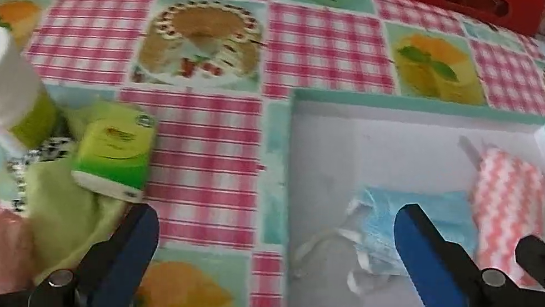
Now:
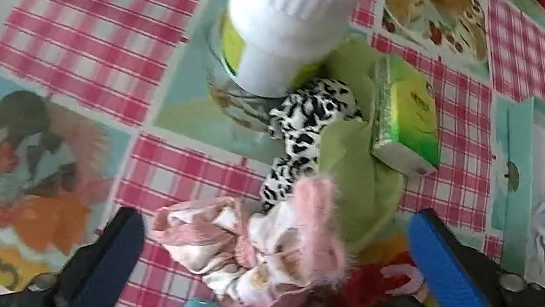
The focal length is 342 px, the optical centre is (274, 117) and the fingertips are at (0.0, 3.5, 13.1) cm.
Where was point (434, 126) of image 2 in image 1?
[140, 152]
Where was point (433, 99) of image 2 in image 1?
[151, 128]
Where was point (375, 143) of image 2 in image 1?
[74, 176]
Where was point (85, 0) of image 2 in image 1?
out of view
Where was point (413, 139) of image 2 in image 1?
[97, 166]
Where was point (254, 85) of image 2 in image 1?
[14, 152]
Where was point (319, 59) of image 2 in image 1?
[19, 122]
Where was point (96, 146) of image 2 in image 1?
out of view
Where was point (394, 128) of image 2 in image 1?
[78, 160]
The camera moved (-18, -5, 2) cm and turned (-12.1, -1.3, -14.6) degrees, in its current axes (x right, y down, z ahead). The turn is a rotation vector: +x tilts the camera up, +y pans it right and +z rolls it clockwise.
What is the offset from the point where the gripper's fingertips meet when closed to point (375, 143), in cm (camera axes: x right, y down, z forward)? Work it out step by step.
In image 1: (74, 176)
Lens distortion: too large to triangulate
Estimated depth ≈ 17.6 cm
Right of the camera ≈ 5.4 cm
Down from the camera ≈ 1.4 cm
From the fingertips = (right, down, depth) - fingertips = (5.4, 1.4, 17.6) - (0.0, 3.5, 13.1) = (5.4, -2.1, 4.5) cm
Would closing now pinch that exact spot? no
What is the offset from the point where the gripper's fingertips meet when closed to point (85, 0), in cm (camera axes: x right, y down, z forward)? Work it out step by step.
In image 1: out of view, so can't triangulate
Estimated depth ≈ 19.2 cm
Right of the camera ≈ -12.5 cm
Down from the camera ≈ -7.8 cm
From the fingertips = (right, down, depth) - fingertips = (-12.5, -7.8, 19.2) - (0.0, 3.5, 13.1) = (-12.5, -11.3, 6.1) cm
Would closing now pinch that exact spot? no
